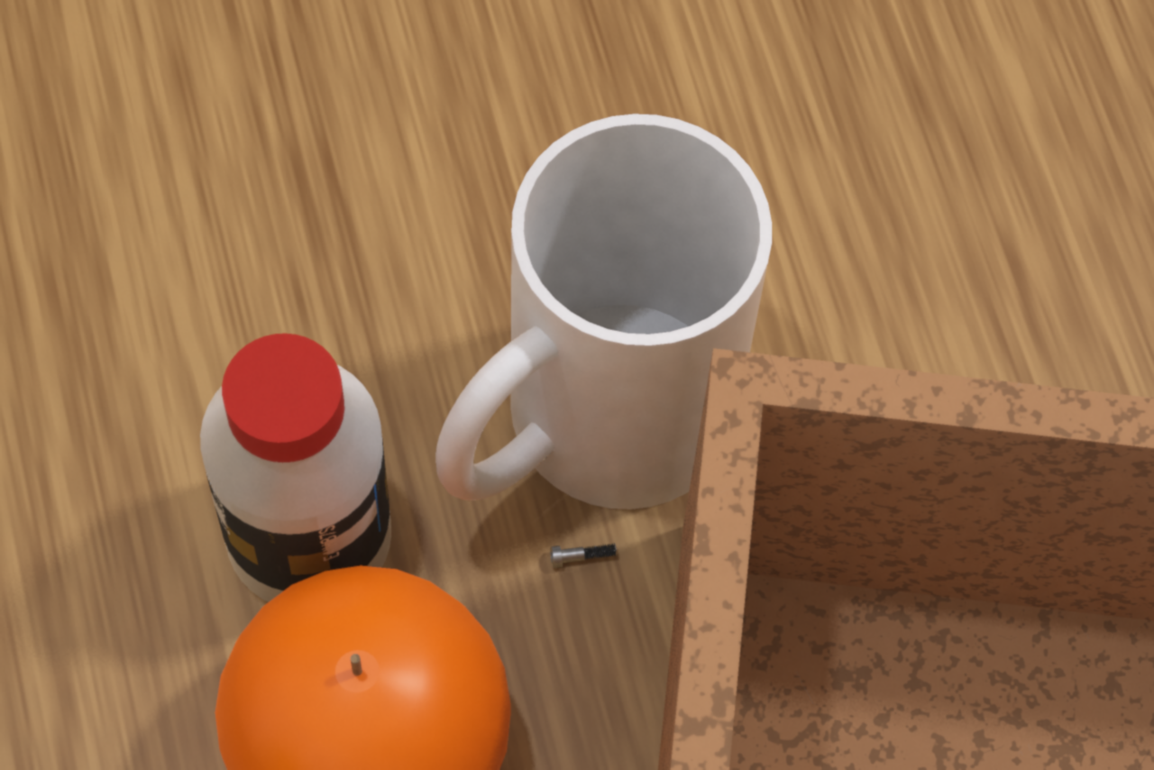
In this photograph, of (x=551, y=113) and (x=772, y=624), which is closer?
(x=772, y=624)

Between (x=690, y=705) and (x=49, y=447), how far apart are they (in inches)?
9.48

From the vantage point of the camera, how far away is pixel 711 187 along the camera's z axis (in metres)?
0.704

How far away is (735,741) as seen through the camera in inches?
28.84

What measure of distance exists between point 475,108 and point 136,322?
12.3 centimetres

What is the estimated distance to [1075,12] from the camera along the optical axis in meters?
0.836

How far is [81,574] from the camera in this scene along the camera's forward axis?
0.751 metres

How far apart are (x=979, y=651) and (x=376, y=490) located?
0.177m

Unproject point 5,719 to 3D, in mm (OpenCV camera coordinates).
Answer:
(-157, 92, 733)

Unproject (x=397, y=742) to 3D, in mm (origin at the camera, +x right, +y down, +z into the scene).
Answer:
(-45, 89, 664)

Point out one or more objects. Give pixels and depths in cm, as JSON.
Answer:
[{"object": "bottle", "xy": [295, 465], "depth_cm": 67.4}]

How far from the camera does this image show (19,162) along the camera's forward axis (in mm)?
805

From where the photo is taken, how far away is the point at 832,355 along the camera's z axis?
0.785 meters

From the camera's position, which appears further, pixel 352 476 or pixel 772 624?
pixel 772 624

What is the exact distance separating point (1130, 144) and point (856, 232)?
0.091m

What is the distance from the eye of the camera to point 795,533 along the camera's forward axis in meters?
0.721

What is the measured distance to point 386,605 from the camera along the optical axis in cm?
67.9

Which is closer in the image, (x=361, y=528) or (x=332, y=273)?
(x=361, y=528)
